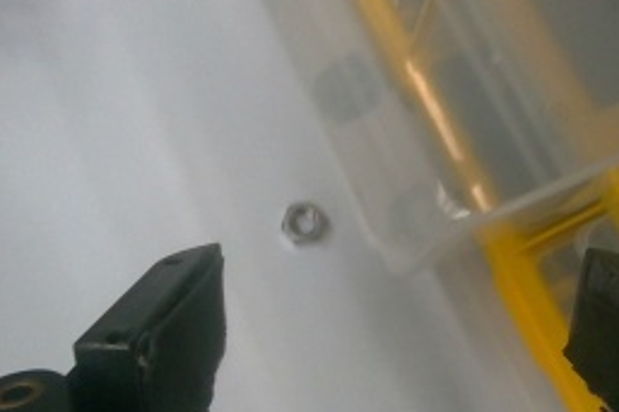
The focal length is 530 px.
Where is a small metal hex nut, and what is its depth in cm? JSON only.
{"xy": [304, 222], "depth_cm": 28.8}
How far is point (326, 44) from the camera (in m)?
0.31
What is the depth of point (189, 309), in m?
0.08
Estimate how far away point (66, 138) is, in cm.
28.7
